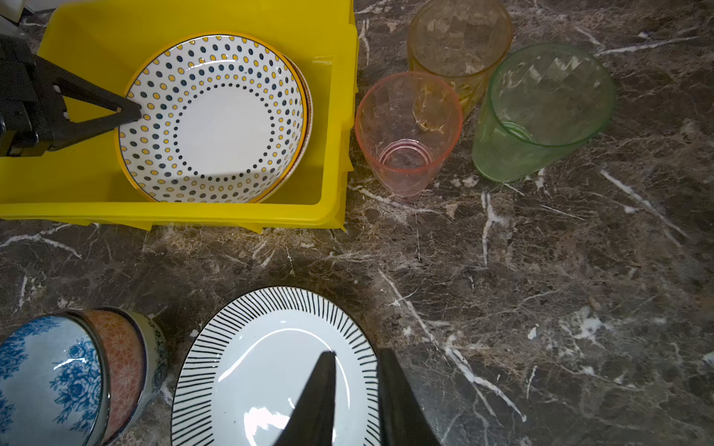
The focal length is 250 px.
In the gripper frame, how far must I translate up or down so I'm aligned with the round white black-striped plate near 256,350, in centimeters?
Move the gripper 13.0 centimeters down.
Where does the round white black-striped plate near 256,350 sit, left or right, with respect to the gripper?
That's left.
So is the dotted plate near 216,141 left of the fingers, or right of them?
Left.
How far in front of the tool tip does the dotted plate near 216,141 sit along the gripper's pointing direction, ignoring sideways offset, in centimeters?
Roughly 25.0 centimeters ahead of the tips.
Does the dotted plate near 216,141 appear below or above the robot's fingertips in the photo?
The dotted plate near 216,141 appears above the robot's fingertips in the photo.
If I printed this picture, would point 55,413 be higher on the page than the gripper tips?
No.
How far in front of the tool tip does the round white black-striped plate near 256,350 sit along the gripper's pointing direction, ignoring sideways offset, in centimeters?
Estimated 10.5 centimeters.
